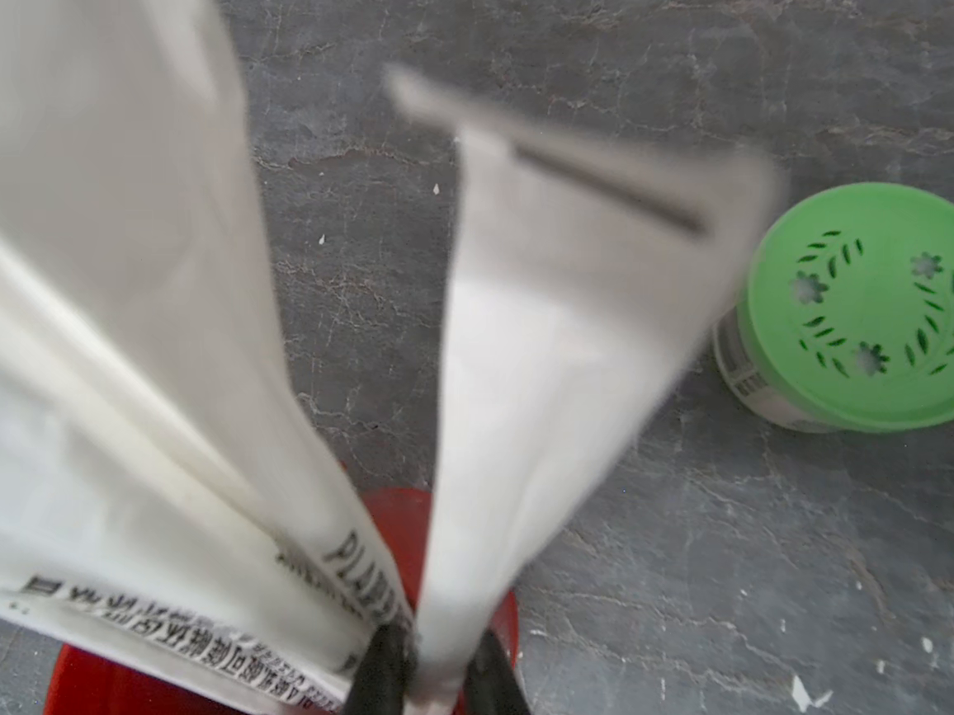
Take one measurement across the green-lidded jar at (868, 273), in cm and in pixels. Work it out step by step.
Actual size ≈ 6.7 cm
Edge pixels: (868, 183), (868, 430)
Size in the image = 430 − 183 = 247 px
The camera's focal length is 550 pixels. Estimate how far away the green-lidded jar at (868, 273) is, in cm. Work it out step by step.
Depth = focal length × actual size / size in the image = 550 × 6.7 / 247 = 14.9 cm
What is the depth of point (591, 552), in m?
0.204
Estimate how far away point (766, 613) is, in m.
0.188
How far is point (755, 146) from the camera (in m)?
0.222
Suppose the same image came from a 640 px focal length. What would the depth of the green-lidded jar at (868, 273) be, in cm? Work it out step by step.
Depth = focal length × actual size / size in the image = 640 × 6.7 / 247 = 17.4 cm
